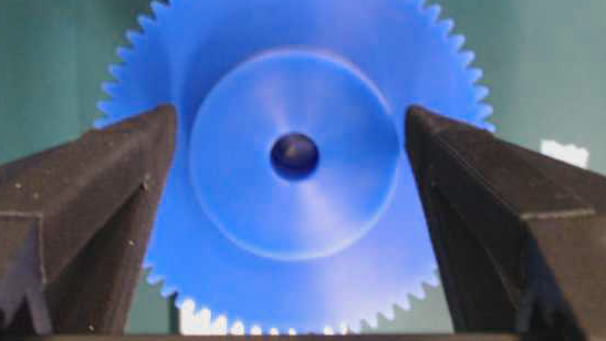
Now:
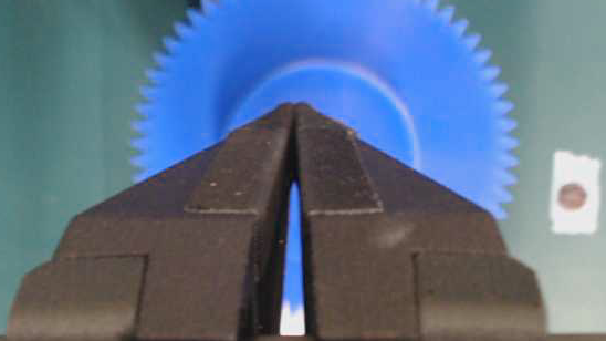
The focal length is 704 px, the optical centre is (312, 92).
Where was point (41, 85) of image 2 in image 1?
[14, 78]
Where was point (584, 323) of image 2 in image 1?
hidden
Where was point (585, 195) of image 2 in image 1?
hidden
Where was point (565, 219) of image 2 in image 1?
hidden
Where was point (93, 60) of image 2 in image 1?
[67, 52]
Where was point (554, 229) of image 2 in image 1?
hidden
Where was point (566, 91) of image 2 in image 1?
[546, 81]
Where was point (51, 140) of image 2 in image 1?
[25, 133]
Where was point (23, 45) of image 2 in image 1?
out of view
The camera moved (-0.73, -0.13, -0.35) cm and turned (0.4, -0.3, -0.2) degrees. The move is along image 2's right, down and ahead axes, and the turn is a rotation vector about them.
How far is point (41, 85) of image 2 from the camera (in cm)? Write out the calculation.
Match in image 1: (14, 78)
Lens distortion: small
With the camera's turn undone = (14, 78) rotated by (-0.4, 0.3, 0.2) degrees = (18, 82)
Disparity in x = 18 - 41 = -23 px
Pixels from centre = 18 - 312 = -294 px
Depth = (focal length * move right - pixels from centre * move ahead) / disparity = (704 * (-0.73) - (-294) * (-0.35)) / (-23) = (-513.92 - 102.9) / (-23) = -616.82 / (-23) = 26.8 cm
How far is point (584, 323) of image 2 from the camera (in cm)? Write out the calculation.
Match in image 1: hidden, so can't triangulate
Estimated depth ≈ 25.8 cm
